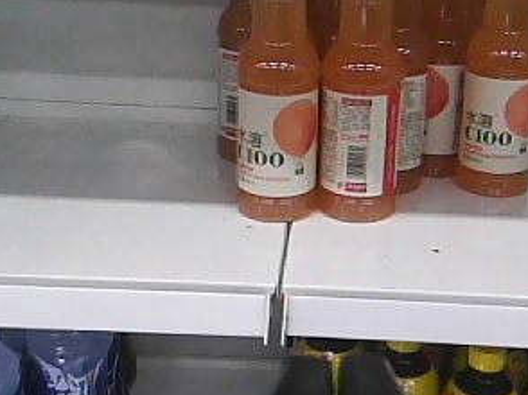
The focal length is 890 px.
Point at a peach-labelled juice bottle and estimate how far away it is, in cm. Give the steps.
Pixel: (363, 69)
Endpoints: (323, 88), (400, 93)
Size in the image = sqrt((400 - 323)^2 + (93 - 88)^2) = 77 px
Real size ≈ 5.8 cm
Depth = focal length * real size / size in the image = 890 * 5.8 / 77 = 67.0 cm
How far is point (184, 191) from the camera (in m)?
0.748
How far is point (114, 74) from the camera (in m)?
0.895
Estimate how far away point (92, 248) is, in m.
0.646
